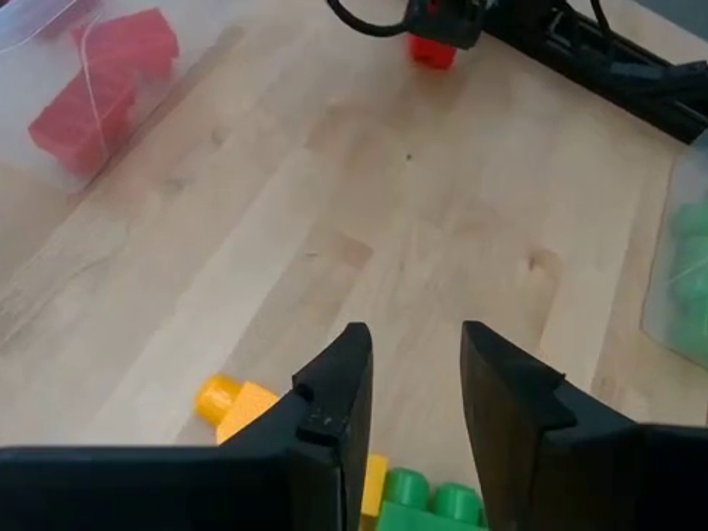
| d_depth(the spot at pixel [81, 233], the yellow block seen at [239, 403]) | 2 in. |
| distance between the yellow block seen at [239, 403] and the spot at pixel [64, 396] | 4 in. |
| depth reading for the spot at pixel [64, 396] | 11 in. |
